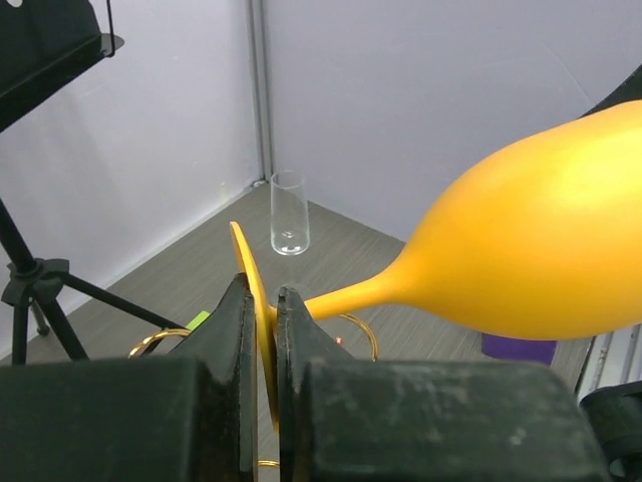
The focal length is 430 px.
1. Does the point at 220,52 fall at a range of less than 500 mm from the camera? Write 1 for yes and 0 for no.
0
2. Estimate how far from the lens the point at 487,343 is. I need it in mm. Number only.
671
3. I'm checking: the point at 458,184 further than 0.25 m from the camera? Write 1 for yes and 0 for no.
0
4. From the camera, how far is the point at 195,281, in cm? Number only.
77.5
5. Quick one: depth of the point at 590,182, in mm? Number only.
136
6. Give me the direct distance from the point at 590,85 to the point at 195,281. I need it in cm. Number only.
67.2
